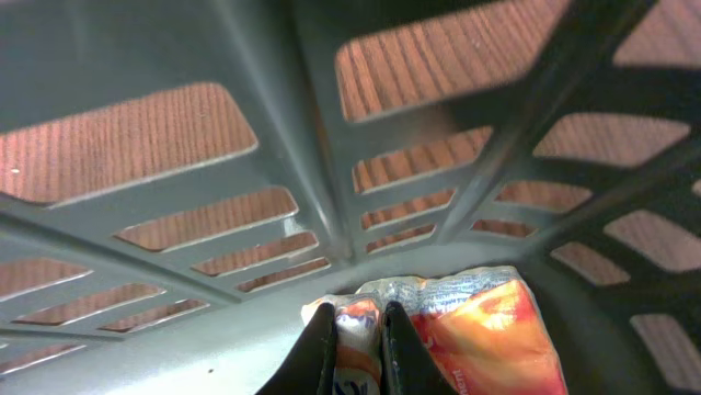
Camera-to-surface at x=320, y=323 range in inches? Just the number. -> 3.2
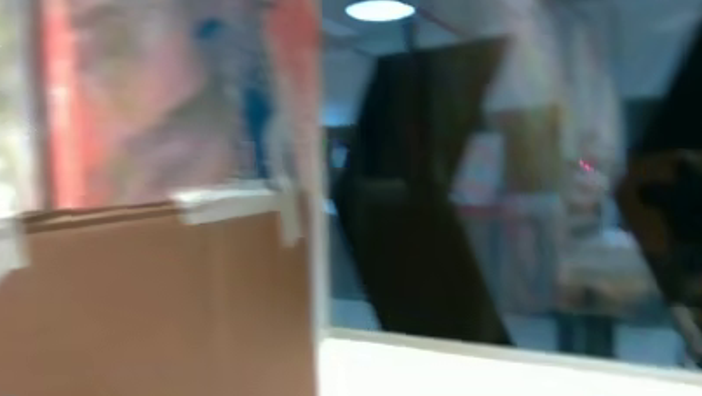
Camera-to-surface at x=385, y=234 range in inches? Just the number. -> 34.7
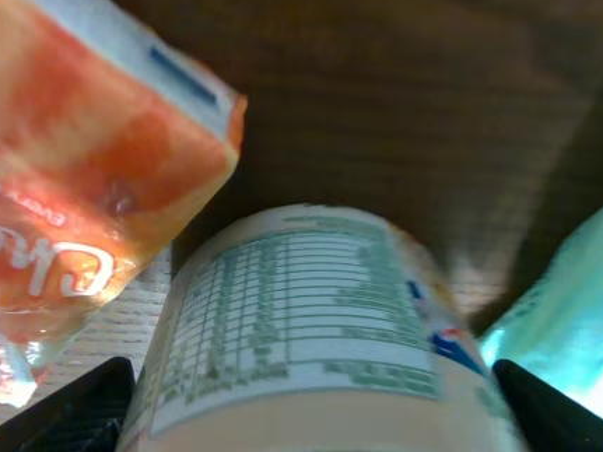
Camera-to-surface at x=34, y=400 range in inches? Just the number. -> 5.1
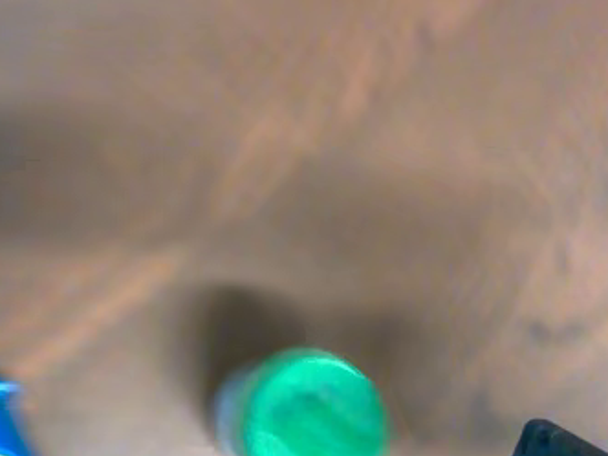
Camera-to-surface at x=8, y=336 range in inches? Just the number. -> 13.0
